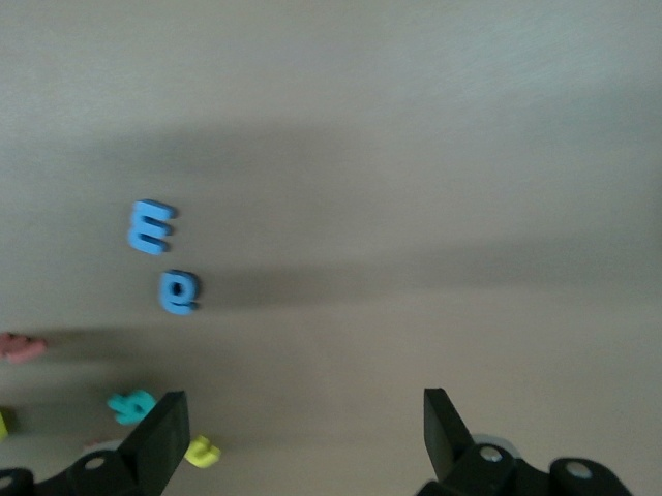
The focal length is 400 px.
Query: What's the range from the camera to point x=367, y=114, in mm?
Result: Roughly 259 mm from the viewpoint.
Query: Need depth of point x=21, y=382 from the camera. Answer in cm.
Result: I'd estimate 33.8 cm.
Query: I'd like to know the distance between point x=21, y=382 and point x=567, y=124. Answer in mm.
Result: 468 mm or so.
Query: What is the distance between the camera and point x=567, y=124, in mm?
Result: That's 258 mm.
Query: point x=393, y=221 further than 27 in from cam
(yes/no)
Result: No.
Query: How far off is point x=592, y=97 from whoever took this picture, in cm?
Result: 25.2 cm.
